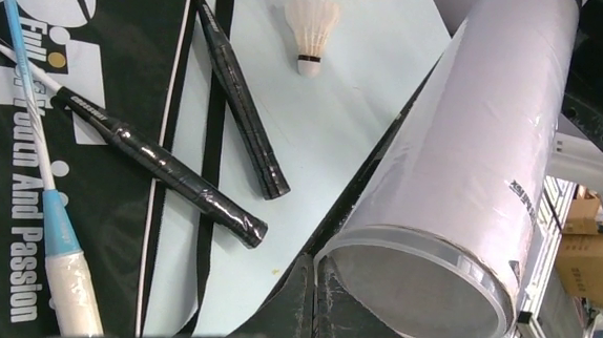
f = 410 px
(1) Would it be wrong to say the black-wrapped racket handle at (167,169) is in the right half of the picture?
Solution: Yes
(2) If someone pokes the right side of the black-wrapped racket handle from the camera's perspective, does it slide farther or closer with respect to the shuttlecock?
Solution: Farther
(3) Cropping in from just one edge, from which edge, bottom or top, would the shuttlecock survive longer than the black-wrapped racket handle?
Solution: Bottom
